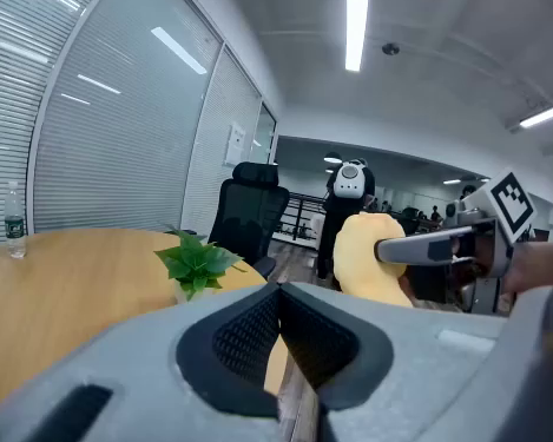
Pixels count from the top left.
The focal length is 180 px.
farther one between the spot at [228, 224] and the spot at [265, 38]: The spot at [265, 38].
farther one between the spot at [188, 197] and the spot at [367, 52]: The spot at [367, 52].
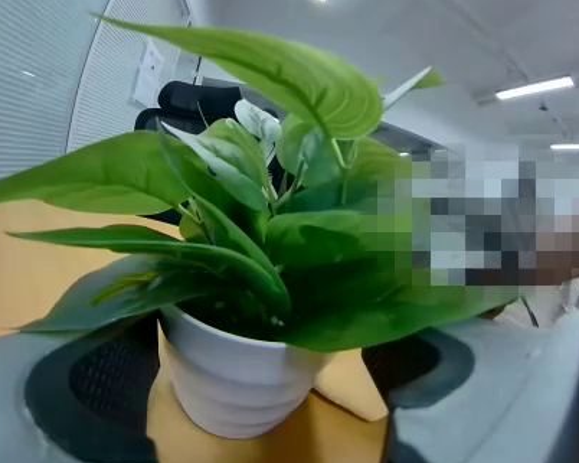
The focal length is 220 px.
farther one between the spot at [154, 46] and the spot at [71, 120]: The spot at [154, 46].
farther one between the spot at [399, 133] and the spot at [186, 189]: The spot at [399, 133].
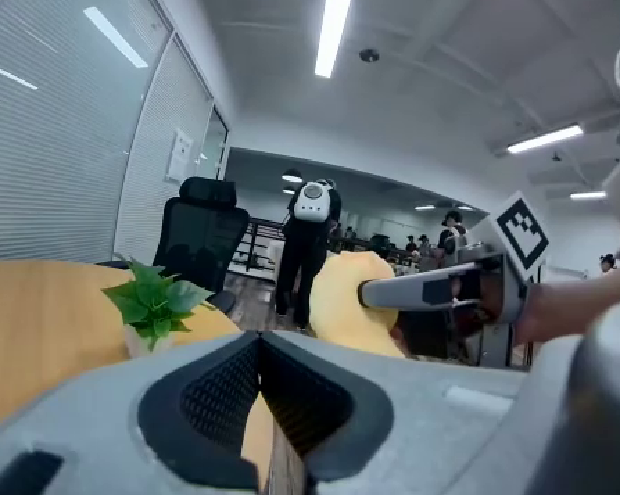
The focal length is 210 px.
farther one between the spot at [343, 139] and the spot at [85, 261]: The spot at [343, 139].
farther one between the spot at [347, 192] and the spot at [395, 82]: The spot at [347, 192].
